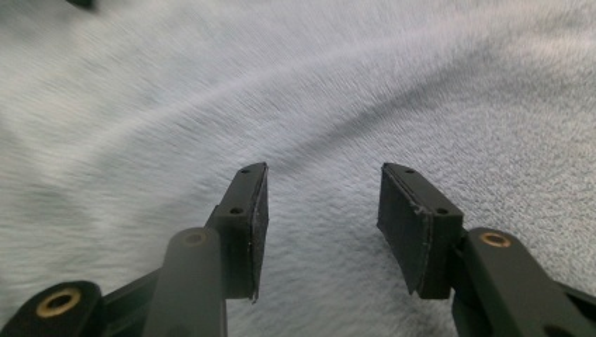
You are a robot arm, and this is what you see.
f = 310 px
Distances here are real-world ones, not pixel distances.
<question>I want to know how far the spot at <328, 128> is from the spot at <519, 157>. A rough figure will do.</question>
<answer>89 millimeters</answer>
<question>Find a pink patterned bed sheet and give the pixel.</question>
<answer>no pink patterned bed sheet visible</answer>
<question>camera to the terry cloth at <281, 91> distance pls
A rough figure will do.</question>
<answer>177 millimeters</answer>
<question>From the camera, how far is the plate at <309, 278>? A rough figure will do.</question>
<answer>no plate visible</answer>
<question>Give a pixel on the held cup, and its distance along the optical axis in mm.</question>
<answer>held cup not found</answer>
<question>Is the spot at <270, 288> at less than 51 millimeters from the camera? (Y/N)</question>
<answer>N</answer>
